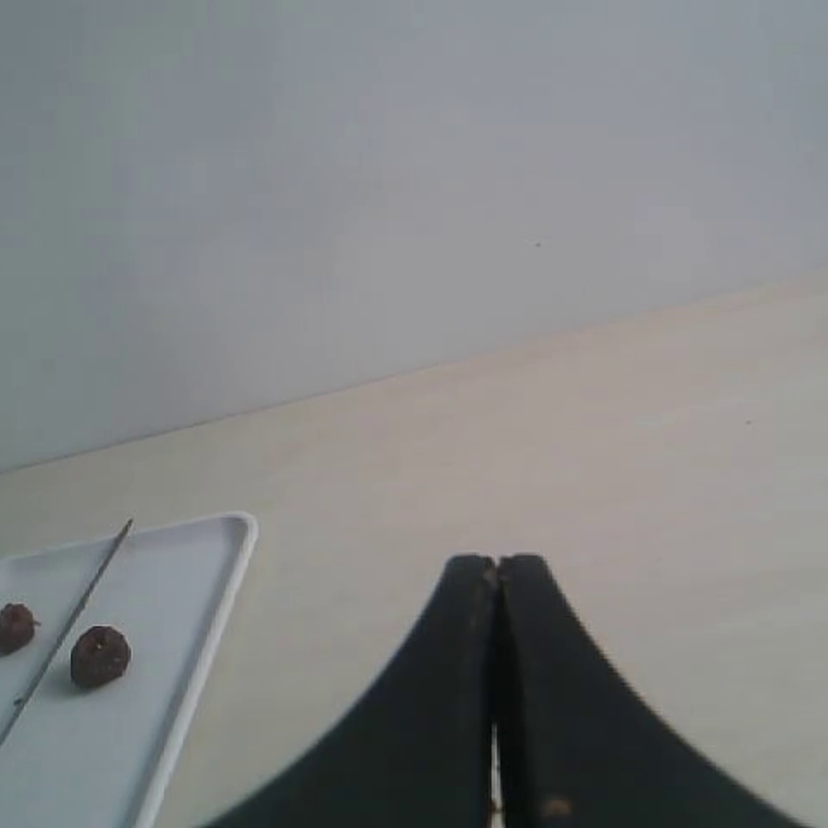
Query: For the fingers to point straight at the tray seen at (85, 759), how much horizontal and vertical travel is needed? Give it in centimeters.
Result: left 18.2, down 22.6
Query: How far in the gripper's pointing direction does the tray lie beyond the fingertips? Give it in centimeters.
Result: 20.5
